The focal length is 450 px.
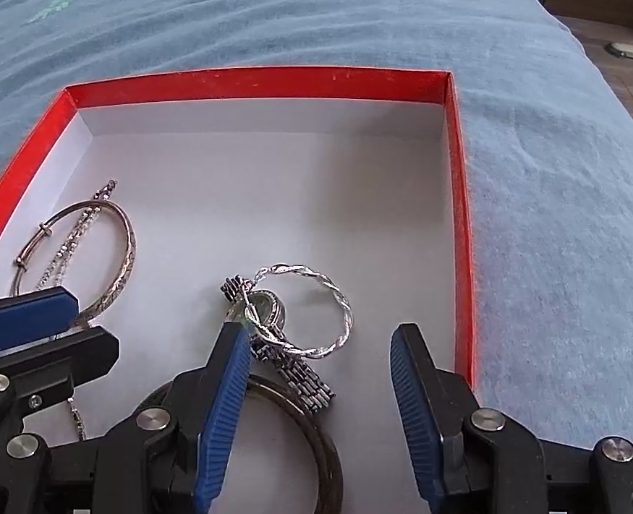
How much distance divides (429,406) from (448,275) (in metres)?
0.08

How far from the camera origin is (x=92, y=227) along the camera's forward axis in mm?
197

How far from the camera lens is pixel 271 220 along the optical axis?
187 mm

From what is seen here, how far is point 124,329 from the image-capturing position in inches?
6.56

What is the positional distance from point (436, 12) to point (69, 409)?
1.092 feet

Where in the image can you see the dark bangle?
(328, 487)

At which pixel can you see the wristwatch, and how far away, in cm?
[267,306], 15.8 cm

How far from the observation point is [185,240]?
0.19 m

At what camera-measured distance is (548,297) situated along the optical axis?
0.499ft

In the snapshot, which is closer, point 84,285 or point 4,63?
point 84,285

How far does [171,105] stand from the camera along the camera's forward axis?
0.682 ft

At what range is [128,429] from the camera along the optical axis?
7.5 centimetres

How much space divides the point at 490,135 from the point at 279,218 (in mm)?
112

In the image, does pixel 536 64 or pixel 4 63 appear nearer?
pixel 536 64

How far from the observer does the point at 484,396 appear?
0.441 feet

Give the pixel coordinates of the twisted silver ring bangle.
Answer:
[336, 299]

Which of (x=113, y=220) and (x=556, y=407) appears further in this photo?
(x=113, y=220)

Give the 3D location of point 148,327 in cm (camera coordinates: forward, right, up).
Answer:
(16.6, -6.6, -2.9)

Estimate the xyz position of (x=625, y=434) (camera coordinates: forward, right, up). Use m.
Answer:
(0.119, 0.106, -0.064)

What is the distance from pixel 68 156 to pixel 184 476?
0.21 m
